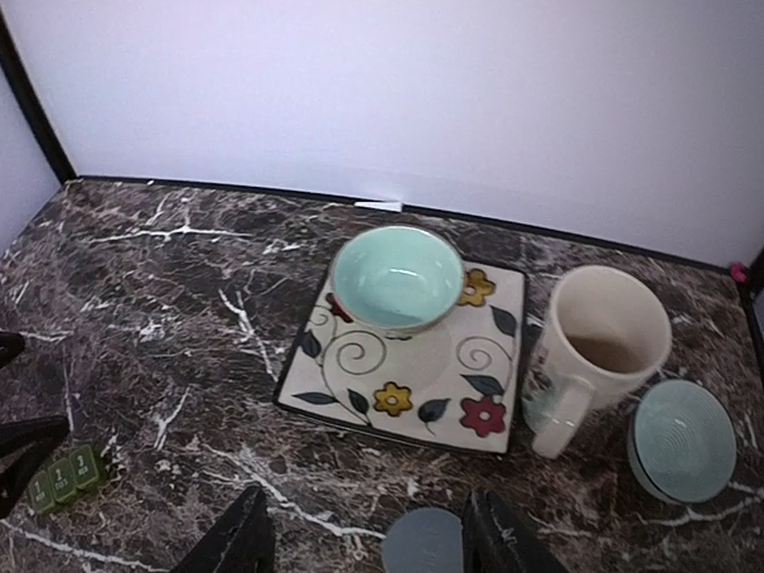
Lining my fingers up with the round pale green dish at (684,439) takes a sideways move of 0.29 meters right.
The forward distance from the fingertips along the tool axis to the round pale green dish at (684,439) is 0.16 meters.
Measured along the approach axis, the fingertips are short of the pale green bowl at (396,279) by 0.32 meters.
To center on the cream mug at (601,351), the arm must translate right.
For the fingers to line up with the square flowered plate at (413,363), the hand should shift 0.04 meters right.
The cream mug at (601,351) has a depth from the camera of 0.32 meters.
